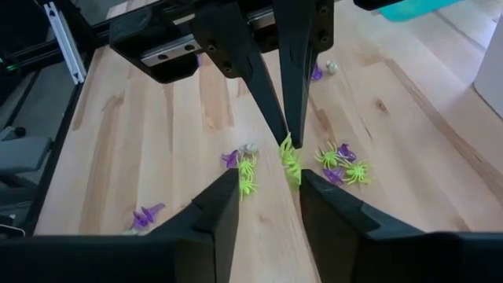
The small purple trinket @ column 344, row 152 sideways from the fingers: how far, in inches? right: 3.5 in
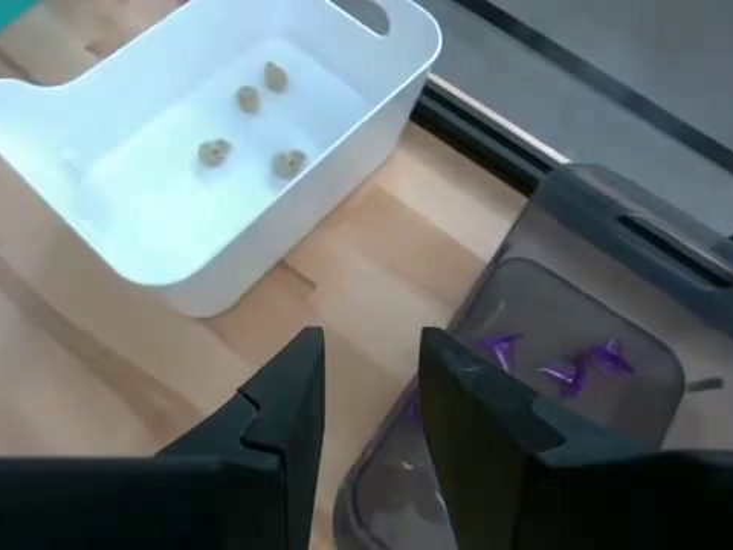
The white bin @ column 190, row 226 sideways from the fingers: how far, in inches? left: 3.7 in
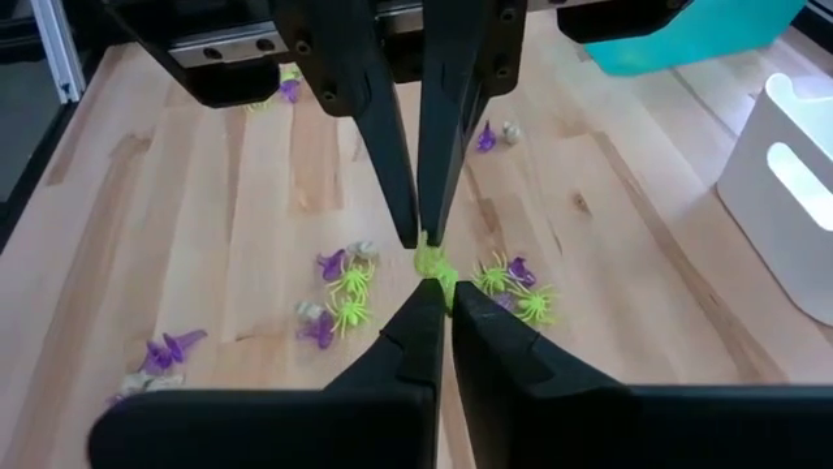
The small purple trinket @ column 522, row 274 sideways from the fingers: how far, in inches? right: 2.3 in
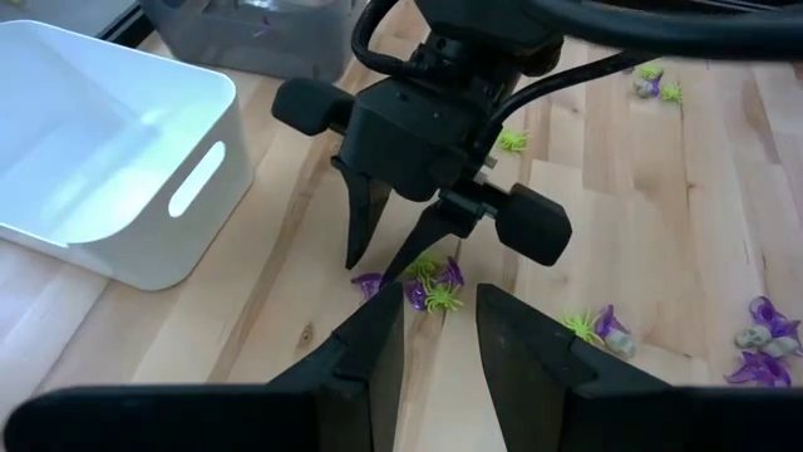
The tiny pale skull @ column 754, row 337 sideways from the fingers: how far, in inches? right: 8.9 in
